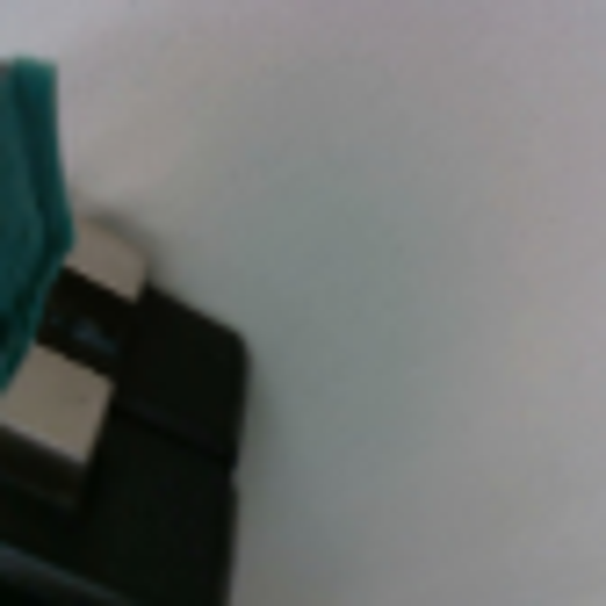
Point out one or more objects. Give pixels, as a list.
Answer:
- pale handle (61,400)

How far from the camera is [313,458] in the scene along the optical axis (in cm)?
28.1
